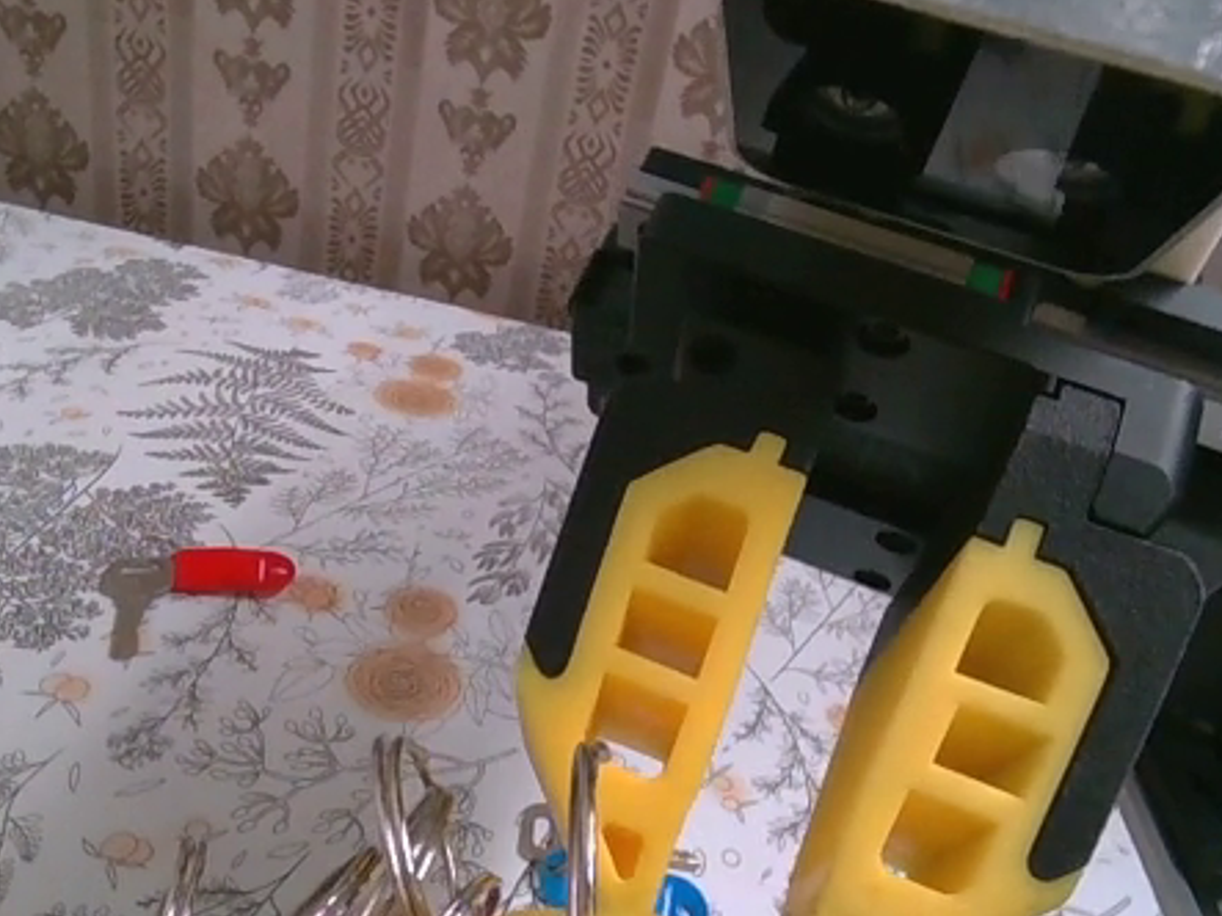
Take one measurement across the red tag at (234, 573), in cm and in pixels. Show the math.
True size ~ 4.1 cm
Opposite edges: (175, 573), (293, 573)
Size in the image = 293 - 175 = 118 px
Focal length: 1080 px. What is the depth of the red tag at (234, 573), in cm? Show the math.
Distance from the camera = focal length * true size / size in the image = 1080 * 4.1 / 118 = 37.5 cm
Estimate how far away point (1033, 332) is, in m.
0.13
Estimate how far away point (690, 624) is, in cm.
13.0
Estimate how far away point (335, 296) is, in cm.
63.5
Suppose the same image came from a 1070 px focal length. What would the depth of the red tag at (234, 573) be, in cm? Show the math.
Distance from the camera = focal length * true size / size in the image = 1070 * 4.1 / 118 = 37.2 cm
